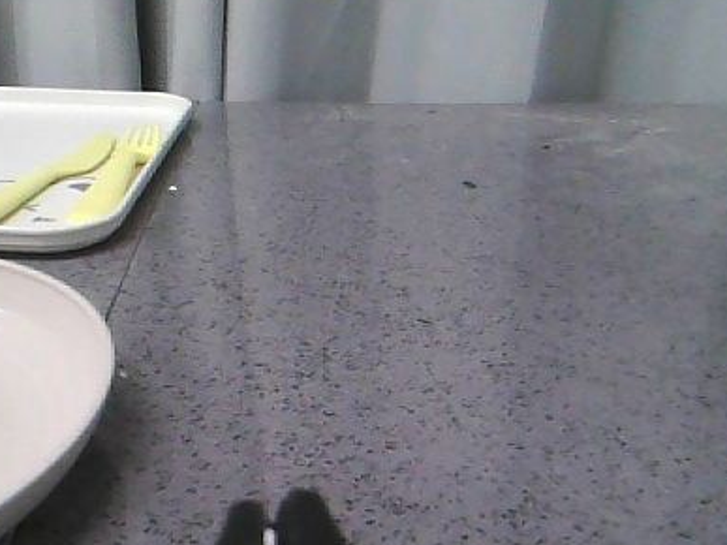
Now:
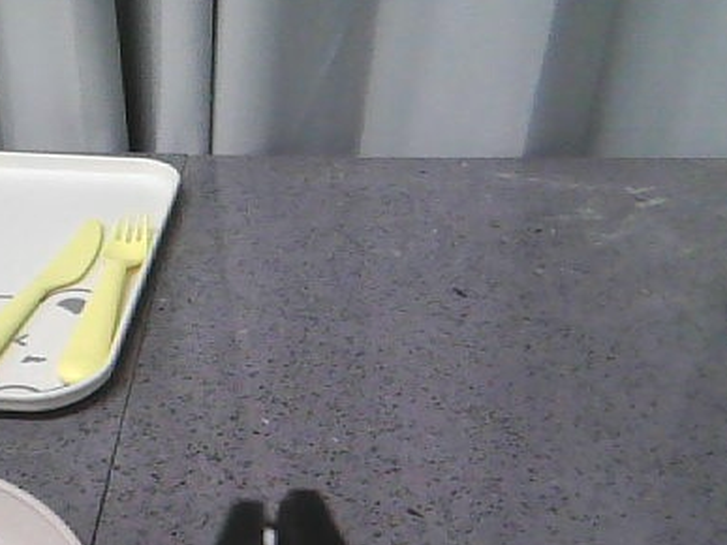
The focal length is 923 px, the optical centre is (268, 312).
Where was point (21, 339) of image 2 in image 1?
[31, 207]
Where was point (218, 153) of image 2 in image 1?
[230, 99]
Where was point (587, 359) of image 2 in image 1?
[597, 226]
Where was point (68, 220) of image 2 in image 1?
[81, 136]
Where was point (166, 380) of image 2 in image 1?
[174, 237]
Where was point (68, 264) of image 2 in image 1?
[78, 160]
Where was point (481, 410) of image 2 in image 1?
[492, 256]
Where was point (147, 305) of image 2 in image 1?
[157, 188]
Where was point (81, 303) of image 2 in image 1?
[91, 185]
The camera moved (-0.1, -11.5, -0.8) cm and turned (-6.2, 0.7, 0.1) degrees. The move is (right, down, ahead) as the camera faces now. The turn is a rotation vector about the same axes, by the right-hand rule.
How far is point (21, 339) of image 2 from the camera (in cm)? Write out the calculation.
Match in image 1: (31, 207)
Lens distortion: small
Corrected for the turn = (31, 207) rotated by (6.2, -0.7, -0.1) degrees = (14, 104)
Shift in y = 104 - 339 = -235 px
Pixels from centre = 104 - 312 = -208 px
Depth = (focal length * move down - pixels from centre * move ahead) / shift = (923 * (-11.5) - (-208) * (-0.8)) / (-235) = (-10614.5 - 166.4) / (-235) = -10780.9 / (-235) = 45.9 cm
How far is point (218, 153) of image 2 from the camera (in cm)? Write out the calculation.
Match in image 1: (230, 99)
Lens distortion: small
Corrected for the turn = (230, 99) rotated by (6.2, -0.7, -0.1) degrees = (217, -9)
Shift in y = -9 - 153 = -162 px
Pixels from centre = -9 - 312 = -321 px
Depth = (focal length * move down - pixels from centre * move ahead) / shift = (923 * (-11.5) - (-321) * (-0.8)) / (-162) = (-10614.5 - 256.8) / (-162) = -10871.3 / (-162) = 67.1 cm
